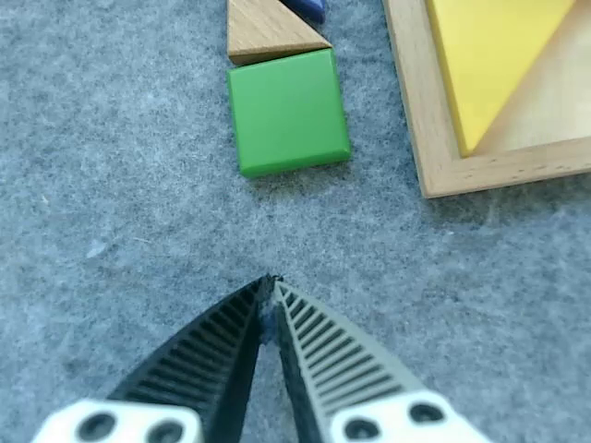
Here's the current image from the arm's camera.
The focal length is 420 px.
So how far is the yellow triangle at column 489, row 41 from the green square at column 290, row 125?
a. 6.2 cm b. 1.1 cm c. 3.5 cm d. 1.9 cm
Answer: a.
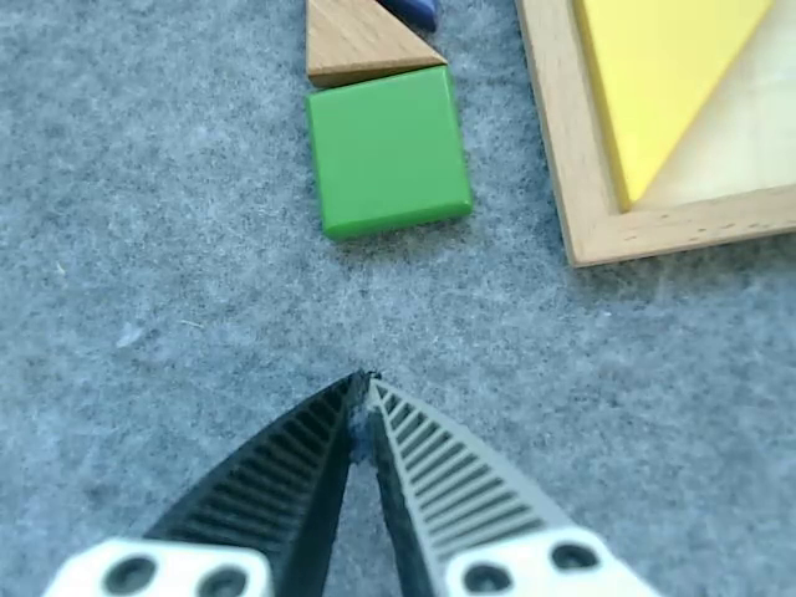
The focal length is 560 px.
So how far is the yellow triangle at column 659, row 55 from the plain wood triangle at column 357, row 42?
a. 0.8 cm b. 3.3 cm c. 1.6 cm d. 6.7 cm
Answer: d.
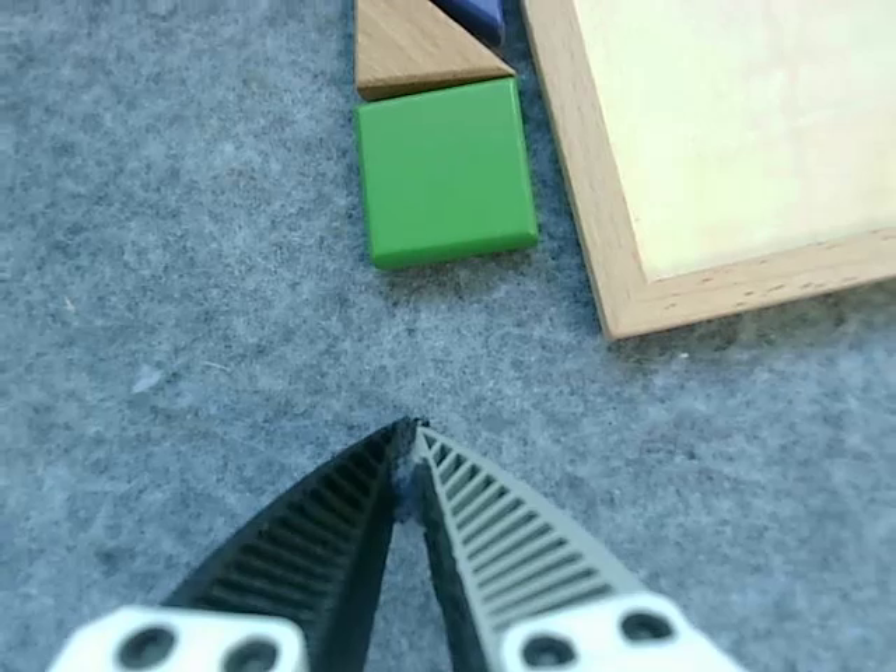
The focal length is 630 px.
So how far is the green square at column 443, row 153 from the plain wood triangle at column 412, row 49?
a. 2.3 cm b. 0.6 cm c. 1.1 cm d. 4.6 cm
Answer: a.
